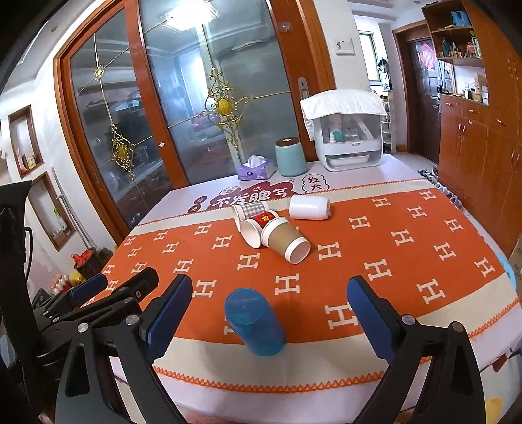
I'm trying to tell which is farther from the camera, the blue cup @ (249, 312) or the white cup @ (303, 206). Tell me briefly.

The white cup sits farther back.

Quick check: the white cup @ (303, 206) wider than 10 centimeters?

no

How long would the white cup @ (303, 206) be if I held it up to a ruler (centimetres)? Tell me briefly.

close to 9.8 centimeters

